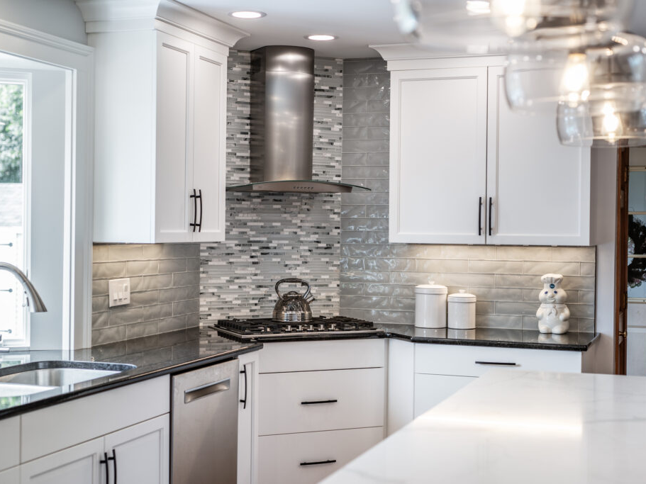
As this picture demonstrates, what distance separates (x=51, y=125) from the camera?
3.10 meters

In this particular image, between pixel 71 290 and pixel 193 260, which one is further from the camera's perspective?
pixel 193 260

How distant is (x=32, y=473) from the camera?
210cm

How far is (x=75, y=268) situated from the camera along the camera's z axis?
10.1 ft

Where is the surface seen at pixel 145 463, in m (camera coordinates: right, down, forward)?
(-0.63, 0.79, 2.59)

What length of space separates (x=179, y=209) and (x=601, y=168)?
2229 mm

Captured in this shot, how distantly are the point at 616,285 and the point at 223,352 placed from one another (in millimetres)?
2164

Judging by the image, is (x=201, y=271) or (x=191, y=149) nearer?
(x=191, y=149)

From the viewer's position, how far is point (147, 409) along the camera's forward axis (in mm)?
2593

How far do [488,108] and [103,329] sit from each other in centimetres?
217

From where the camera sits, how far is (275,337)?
135 inches

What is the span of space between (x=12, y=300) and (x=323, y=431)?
157 cm

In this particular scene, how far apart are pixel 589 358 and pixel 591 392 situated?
57.3 inches

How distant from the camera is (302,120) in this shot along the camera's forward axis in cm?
393

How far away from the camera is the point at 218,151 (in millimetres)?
3563

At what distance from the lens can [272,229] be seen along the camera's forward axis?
410cm

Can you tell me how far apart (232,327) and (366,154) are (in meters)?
1.27

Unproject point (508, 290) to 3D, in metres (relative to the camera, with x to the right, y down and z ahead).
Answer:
(1.02, 0.26, 3.96)

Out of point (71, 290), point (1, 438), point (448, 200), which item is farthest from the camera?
point (448, 200)

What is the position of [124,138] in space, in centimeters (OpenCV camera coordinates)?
(-86, -45, 317)

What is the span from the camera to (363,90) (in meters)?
4.16

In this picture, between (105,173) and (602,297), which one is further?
(602,297)

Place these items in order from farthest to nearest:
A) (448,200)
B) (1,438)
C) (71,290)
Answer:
(448,200), (71,290), (1,438)
